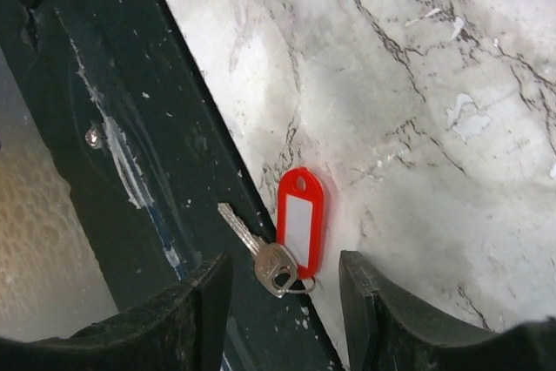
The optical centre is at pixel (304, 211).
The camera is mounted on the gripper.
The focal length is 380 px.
Estimate the position of the red tag with respect to the gripper's fingertips: three numbers x, y, z in centimeters, camera axes x right, y down, z forward. -> (0.5, -2.8, 0.2)
What would the camera-frame (x right, y down, z forward) coordinates of the small key be, in centimeters, if you shifted the origin to the gripper's fingertips? -> (-0.6, 0.3, 1.7)
